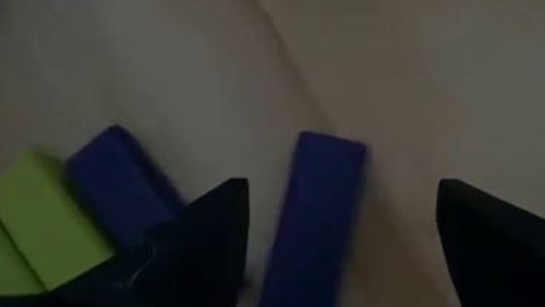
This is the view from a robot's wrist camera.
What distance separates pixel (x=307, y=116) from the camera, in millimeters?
roughly 180 mm
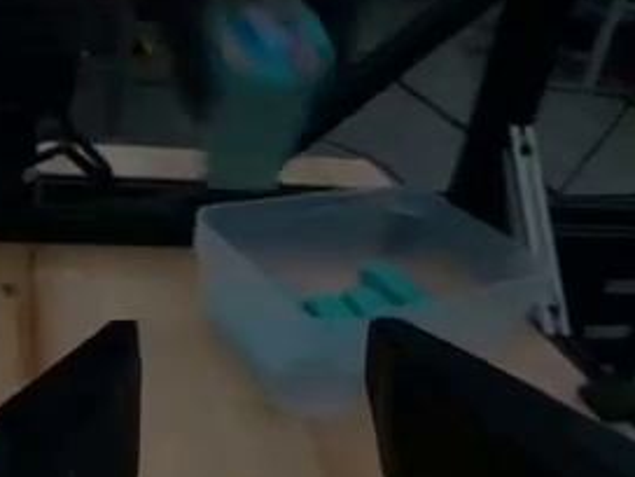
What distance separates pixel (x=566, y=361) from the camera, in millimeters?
roughly 506 mm
